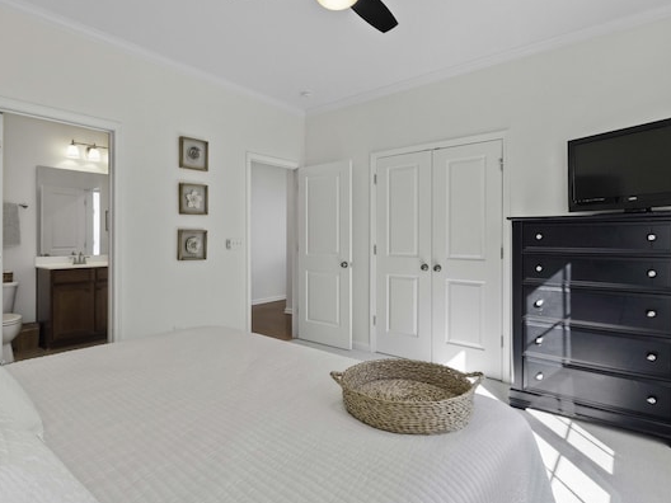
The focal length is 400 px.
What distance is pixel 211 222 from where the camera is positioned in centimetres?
370

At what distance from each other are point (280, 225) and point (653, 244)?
5772mm

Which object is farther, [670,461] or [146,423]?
[670,461]

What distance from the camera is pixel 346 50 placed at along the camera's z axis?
3193mm

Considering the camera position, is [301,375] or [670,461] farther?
[670,461]

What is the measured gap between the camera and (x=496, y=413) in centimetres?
131

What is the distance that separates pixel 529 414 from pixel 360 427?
208 cm

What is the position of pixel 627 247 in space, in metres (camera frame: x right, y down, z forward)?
(1.70, -0.03, 2.46)

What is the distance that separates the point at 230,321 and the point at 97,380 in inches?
96.4

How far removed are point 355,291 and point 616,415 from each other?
93.9 inches

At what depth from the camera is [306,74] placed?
3645mm

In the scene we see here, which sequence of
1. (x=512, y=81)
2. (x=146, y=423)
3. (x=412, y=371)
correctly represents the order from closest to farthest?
(x=146, y=423)
(x=412, y=371)
(x=512, y=81)

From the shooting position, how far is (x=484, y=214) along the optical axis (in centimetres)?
348

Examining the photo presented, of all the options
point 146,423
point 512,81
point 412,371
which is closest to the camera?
point 146,423

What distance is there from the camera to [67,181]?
14.4ft

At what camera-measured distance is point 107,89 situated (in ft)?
9.60

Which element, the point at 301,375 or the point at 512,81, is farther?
the point at 512,81

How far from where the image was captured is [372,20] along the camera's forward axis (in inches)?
84.5

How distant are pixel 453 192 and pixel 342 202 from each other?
1.17 metres

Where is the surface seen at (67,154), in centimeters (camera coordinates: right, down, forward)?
(-311, -113, 438)

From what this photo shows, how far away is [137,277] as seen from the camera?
315cm

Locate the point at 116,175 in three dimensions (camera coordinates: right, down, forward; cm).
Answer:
(-173, -60, 301)

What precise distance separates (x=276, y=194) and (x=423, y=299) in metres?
4.22
